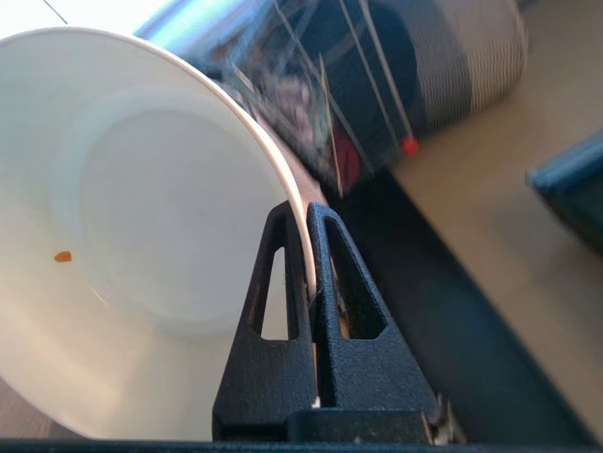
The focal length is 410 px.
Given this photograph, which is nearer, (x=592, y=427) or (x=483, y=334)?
(x=592, y=427)

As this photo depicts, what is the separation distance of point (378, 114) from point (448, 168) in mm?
203

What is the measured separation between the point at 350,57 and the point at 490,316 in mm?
547

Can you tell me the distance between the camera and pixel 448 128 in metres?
0.985

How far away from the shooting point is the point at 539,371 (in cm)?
63.5

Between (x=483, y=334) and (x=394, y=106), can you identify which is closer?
(x=483, y=334)

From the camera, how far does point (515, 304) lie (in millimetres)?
698

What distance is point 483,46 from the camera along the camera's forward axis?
2.796 ft

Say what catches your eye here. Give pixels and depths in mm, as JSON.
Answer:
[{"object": "white bowl", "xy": [75, 232], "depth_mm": 176}]

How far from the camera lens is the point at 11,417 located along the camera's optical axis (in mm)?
575

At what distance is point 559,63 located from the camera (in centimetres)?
93.0

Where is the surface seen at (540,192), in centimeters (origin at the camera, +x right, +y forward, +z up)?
(38.3, 67.8, 5.4)

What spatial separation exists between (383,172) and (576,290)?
47.9 centimetres

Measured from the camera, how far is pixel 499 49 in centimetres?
86.3

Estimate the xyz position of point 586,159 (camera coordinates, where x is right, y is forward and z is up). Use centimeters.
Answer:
(43.4, 64.9, 10.2)

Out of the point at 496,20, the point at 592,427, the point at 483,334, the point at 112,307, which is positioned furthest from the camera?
the point at 496,20

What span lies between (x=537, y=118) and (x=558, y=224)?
0.271 m

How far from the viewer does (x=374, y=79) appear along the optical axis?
836 mm
